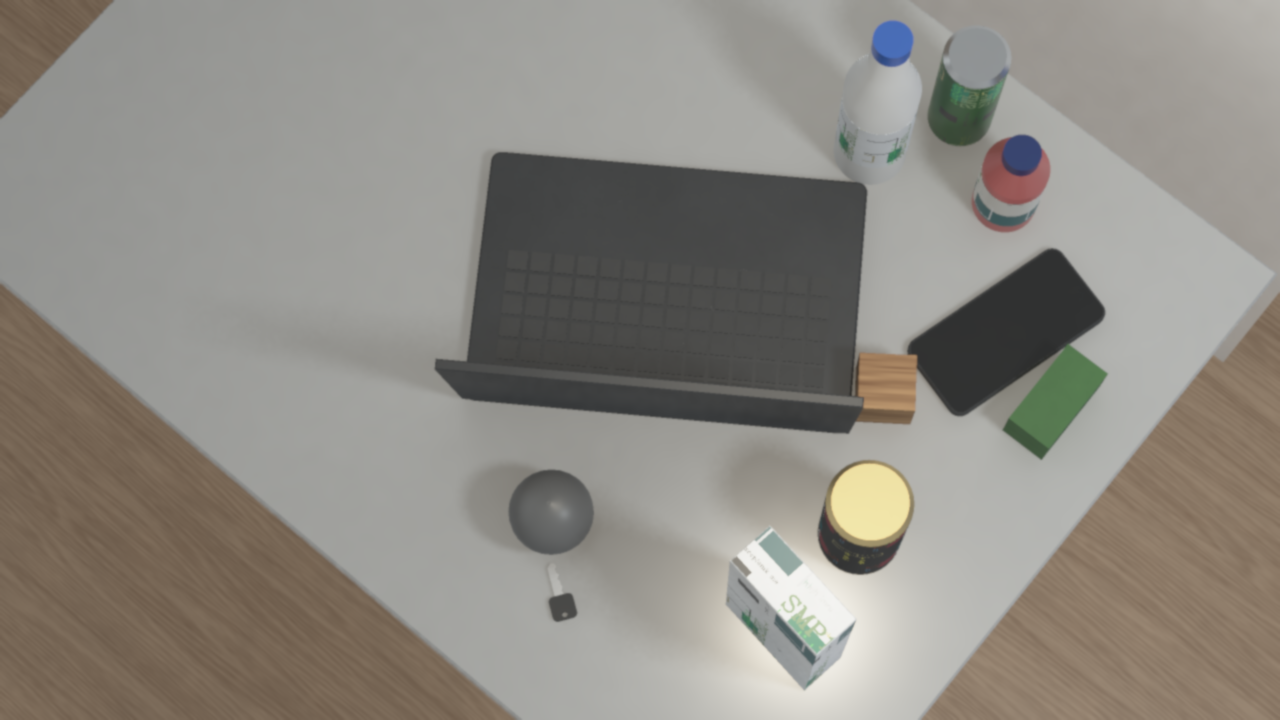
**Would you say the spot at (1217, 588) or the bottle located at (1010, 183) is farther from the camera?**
the spot at (1217, 588)

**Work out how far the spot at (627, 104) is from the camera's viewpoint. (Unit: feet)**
6.6 feet

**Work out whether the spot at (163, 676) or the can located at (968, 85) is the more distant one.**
the spot at (163, 676)

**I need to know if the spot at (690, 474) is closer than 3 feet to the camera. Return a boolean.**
false

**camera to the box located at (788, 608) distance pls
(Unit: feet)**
5.6 feet

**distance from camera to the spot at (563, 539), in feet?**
6.1 feet

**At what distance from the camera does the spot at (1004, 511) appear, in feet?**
6.2 feet

